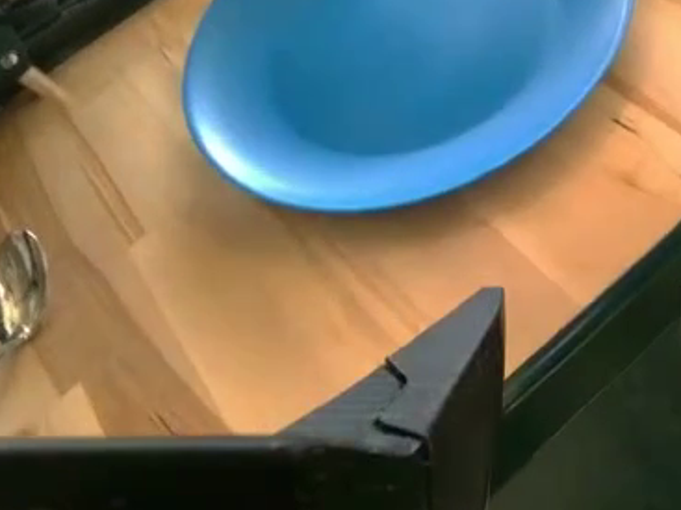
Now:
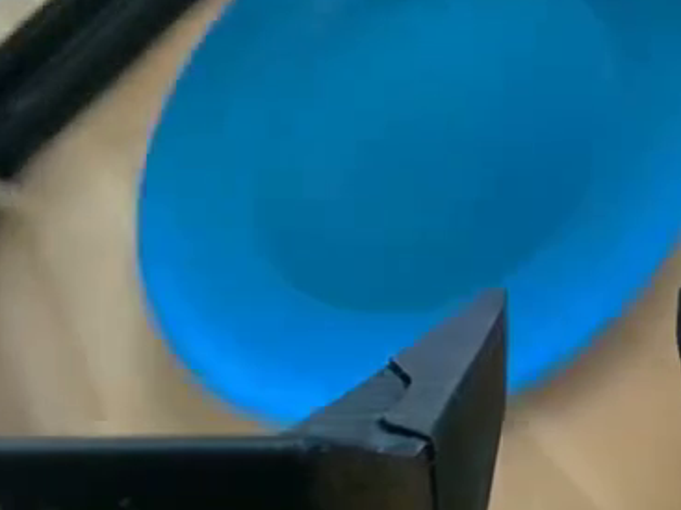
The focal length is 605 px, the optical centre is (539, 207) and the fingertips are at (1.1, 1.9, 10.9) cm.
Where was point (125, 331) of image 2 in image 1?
[159, 176]
